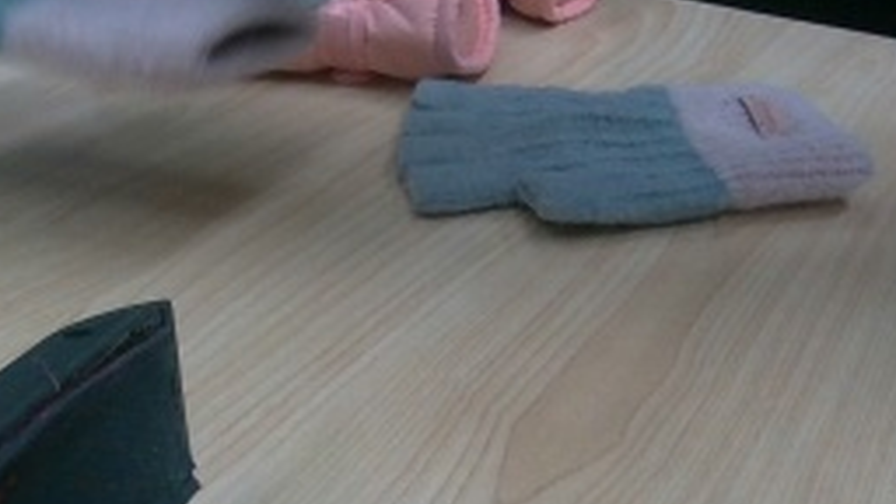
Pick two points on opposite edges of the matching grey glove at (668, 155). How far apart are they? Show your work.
Real size ~ 16.5 cm
Edge pixels: (397, 152), (869, 158)
Size in the image = sqrt((869 - 397)**2 + (158 - 152)**2) = 472 px
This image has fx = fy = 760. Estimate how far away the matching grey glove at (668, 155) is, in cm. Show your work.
Distance from the camera = focal length * real size / size in the image = 760 * 16.5 / 472 = 26.6 cm
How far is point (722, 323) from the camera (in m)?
0.208
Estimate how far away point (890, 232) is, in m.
0.247
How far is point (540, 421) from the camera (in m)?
0.178
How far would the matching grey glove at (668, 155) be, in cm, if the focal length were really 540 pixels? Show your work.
Distance from the camera = focal length * real size / size in the image = 540 * 16.5 / 472 = 18.9 cm
